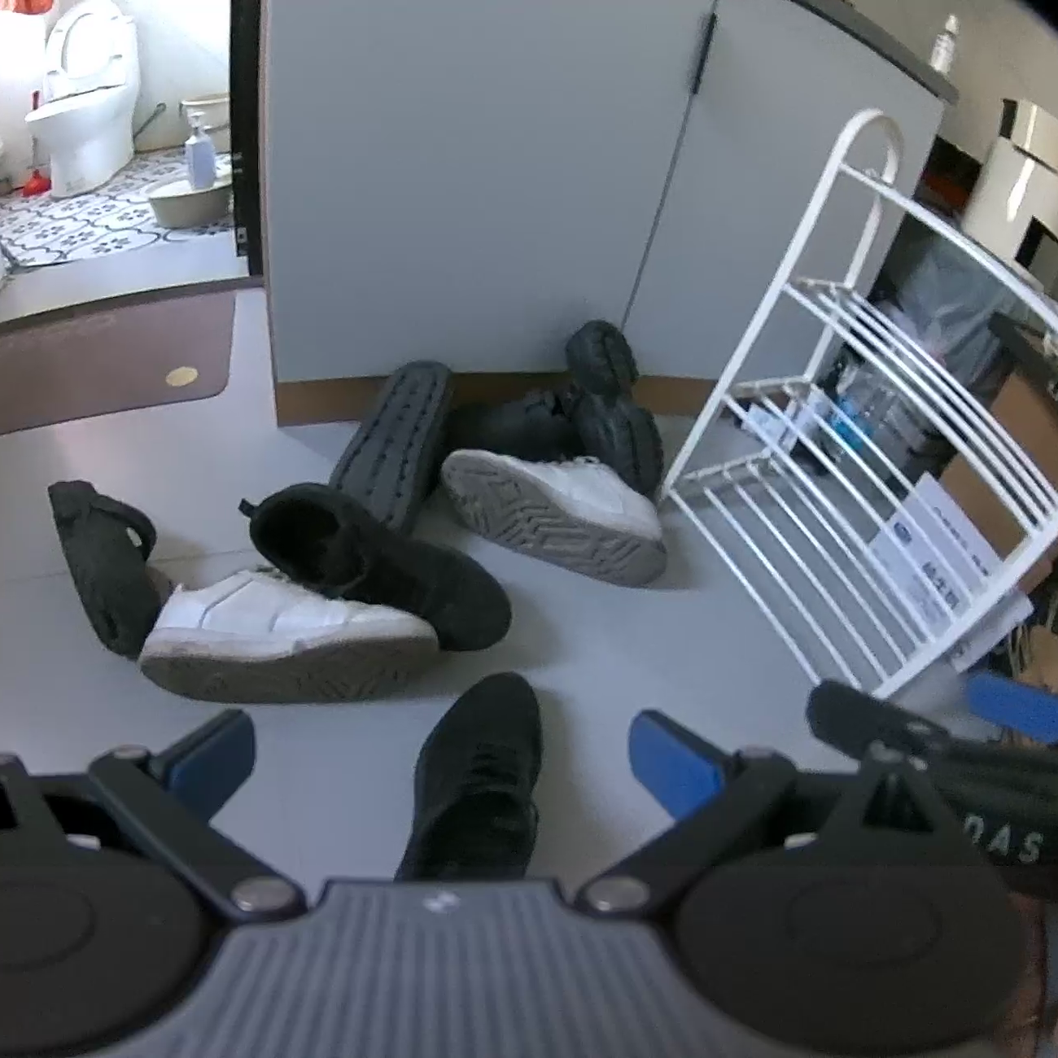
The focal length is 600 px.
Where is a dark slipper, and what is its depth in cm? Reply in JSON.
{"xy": [122, 601], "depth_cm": 54.5}
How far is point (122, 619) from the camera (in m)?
0.55
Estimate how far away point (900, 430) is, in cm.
84.8
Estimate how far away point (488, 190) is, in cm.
58.5
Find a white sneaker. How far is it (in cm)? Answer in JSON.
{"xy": [574, 516], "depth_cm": 69.0}
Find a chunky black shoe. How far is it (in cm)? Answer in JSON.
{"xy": [534, 427], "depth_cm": 78.9}
